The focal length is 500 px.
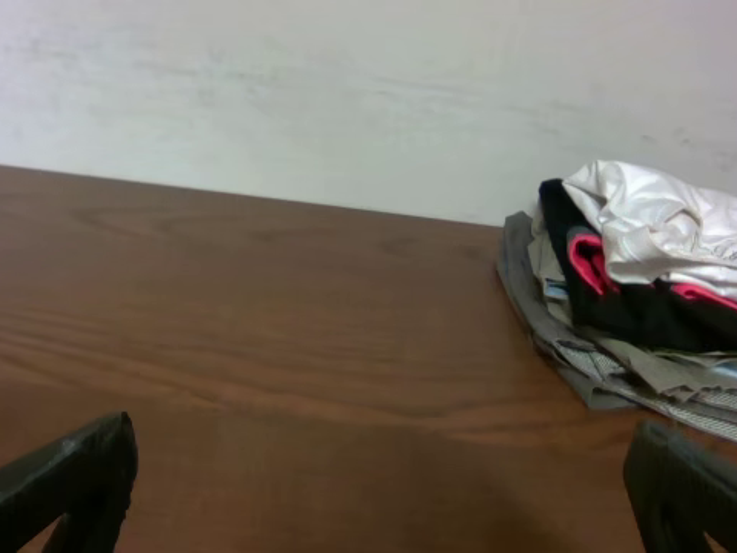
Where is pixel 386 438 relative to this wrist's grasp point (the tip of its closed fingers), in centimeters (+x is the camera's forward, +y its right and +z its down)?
(22.1, 0.9, 6.8)

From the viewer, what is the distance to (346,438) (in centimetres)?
31.3

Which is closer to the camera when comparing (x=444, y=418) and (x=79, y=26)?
(x=444, y=418)

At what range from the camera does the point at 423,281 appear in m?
0.488

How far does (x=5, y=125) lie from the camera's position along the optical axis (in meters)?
0.610

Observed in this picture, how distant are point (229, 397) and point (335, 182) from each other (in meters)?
0.341

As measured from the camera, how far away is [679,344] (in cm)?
33.3

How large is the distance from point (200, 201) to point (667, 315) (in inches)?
19.62

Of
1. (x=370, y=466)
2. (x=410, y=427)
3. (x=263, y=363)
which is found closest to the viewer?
(x=370, y=466)

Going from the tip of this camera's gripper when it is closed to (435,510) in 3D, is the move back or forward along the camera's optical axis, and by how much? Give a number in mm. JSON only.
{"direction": "forward", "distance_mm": 180}

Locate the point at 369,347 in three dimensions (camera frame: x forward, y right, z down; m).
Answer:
(0.393, 0.001, 0.056)

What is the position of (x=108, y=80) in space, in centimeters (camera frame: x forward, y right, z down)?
(57.0, -29.6, -22.3)

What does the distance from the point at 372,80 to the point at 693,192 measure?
0.340m

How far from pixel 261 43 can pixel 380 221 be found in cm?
23.4

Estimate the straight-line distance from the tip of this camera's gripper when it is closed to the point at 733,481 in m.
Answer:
0.056

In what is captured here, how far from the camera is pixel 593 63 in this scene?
515 mm

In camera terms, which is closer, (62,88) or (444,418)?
(444,418)

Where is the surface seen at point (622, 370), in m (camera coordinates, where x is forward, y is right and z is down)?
(0.343, 0.178, 0.066)

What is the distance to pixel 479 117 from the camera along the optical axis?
554mm

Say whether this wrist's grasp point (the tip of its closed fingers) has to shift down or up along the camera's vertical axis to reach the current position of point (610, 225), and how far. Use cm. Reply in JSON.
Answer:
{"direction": "up", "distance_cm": 7.4}

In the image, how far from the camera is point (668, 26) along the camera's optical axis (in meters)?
0.491

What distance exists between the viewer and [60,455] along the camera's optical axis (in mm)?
78

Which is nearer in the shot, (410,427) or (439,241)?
(410,427)

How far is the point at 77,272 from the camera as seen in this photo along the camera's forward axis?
0.445 m

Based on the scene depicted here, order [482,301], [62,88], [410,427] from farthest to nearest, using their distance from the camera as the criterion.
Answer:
[62,88] > [482,301] > [410,427]

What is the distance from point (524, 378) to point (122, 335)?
30.7cm

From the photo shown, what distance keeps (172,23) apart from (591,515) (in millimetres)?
585
